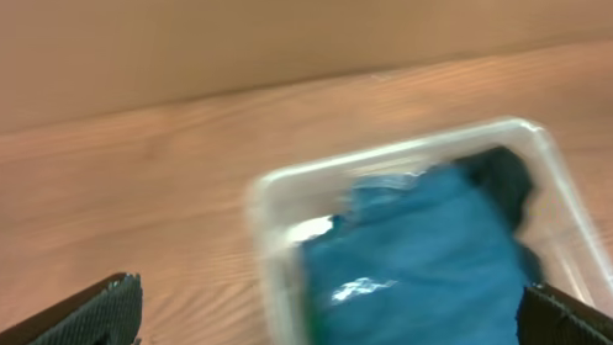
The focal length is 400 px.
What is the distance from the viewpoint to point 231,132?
0.536 metres

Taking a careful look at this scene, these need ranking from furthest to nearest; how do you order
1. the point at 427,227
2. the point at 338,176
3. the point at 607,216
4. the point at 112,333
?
the point at 607,216 > the point at 338,176 > the point at 427,227 > the point at 112,333

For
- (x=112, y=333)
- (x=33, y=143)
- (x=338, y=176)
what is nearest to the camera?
(x=112, y=333)

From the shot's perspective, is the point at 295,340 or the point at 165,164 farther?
the point at 165,164

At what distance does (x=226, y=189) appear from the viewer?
0.507 meters

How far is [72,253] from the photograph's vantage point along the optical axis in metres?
0.492

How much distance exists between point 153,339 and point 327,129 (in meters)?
0.313

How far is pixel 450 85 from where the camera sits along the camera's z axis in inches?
21.08

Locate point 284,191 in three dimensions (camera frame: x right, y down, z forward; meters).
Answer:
(-0.020, 0.017, 0.375)

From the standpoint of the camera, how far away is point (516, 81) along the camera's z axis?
52.9cm

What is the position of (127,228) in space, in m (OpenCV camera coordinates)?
(-0.214, 0.067, 0.498)

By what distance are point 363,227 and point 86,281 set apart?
1.102 ft

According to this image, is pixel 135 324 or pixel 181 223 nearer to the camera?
pixel 135 324

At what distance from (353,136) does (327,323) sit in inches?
10.10

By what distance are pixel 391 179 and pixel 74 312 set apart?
1.000 ft

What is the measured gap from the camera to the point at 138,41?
0.452 meters

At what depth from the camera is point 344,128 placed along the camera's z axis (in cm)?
52.4

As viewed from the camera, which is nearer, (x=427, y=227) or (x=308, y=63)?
(x=427, y=227)

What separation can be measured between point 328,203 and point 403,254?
0.111m

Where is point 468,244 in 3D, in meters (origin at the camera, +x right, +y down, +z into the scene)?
(0.137, 0.061, 0.332)

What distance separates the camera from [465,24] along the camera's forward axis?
491mm

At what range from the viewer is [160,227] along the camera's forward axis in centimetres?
49.5

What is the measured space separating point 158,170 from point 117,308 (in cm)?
46.0
